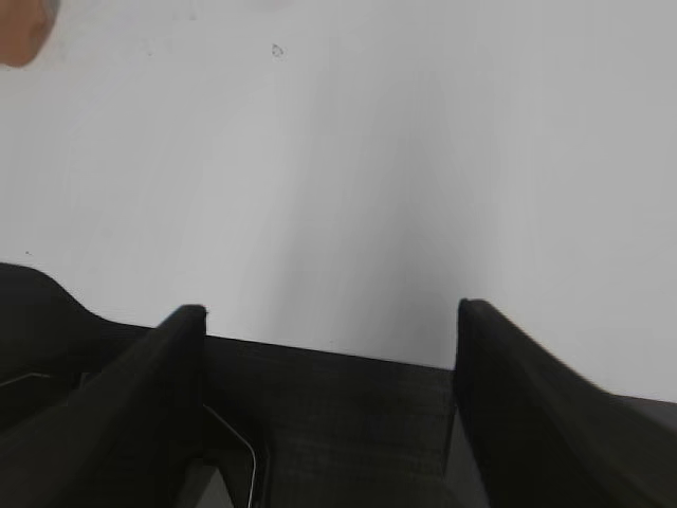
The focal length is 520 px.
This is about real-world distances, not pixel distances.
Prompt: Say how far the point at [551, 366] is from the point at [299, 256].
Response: roughly 9.4 inches

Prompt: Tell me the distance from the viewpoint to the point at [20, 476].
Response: roughly 2.4 inches

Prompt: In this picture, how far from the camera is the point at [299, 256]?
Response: roughly 12.6 inches

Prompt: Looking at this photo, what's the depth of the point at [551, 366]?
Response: roughly 3.5 inches

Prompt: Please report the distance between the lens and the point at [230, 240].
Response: roughly 12.5 inches

